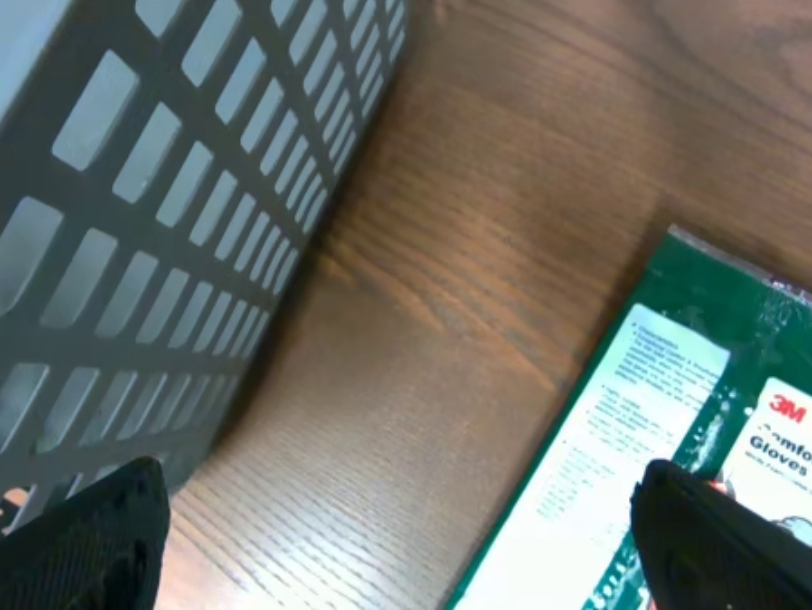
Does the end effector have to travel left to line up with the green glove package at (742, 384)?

no

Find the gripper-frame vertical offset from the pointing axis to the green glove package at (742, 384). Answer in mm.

94 millimeters down

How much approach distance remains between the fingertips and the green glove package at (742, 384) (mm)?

161 millimeters

